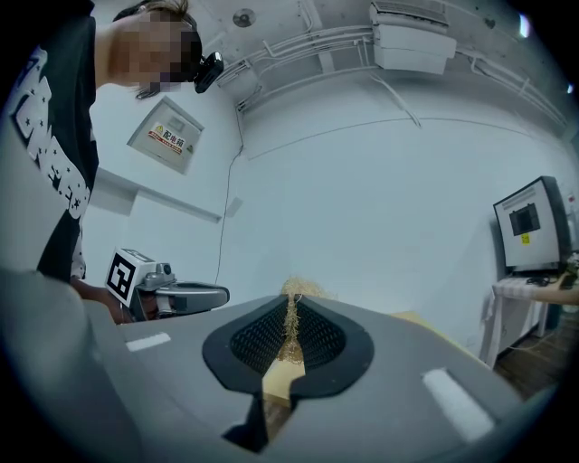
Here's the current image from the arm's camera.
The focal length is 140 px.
Input: Compared with pixel (286, 220), is pixel (341, 230) farther from the camera? (Y/N)
Output: N
Input: Determine whether pixel (248, 134) or pixel (296, 110) is closer to the camera.
Output: Pixel (296, 110)
Input: what is distance of pixel (261, 192) to the camera
Output: ~118.7 cm
Input: Camera distance of pixel (290, 256)?
Output: ~93.5 cm
Input: Estimate how far from the lens pixel (405, 233) is.
Output: ~67.2 cm
Input: need distance pixel (341, 230) to pixel (261, 192)
Output: ~75.9 cm
Input: Now find how far pixel (405, 233) is from pixel (286, 220).
Output: ~80.2 cm
